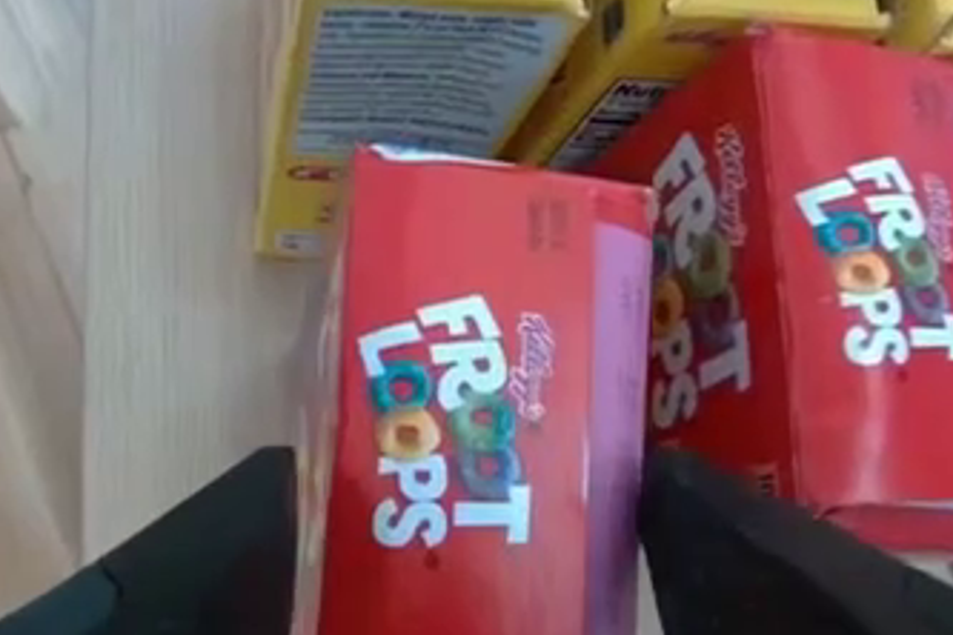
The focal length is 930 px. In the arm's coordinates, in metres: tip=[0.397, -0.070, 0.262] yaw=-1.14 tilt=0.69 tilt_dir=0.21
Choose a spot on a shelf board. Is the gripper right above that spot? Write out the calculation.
Shelf board: at (176, 241)
Going straight down, the gripper lands at: (477, 488)
Offset right in the image ≈ -0.044 m
Offset up in the image ≈ 0.076 m
Image right, in the arm's axes = (cos(yaw), sin(yaw)) = (cos(-1.14), sin(-1.14)) = (0.418, -0.909)
Image up, in the arm's axes = (-sin(yaw), cos(yaw)) = (0.909, 0.418)
Move = offset right * image right + offset up * image up = -0.044 * (0.418, -0.909) + 0.076 * (0.909, 0.418) = (0.051, 0.072) m
Goal = tip + move = (0.397, -0.070) + (0.051, 0.072) = (0.448, 0.002) m
Length of the move = sqrt(0.051^2 + 0.072^2) = 0.088 m
Lined up (within 0.02 m)? 0.088 >= 0.02, so no
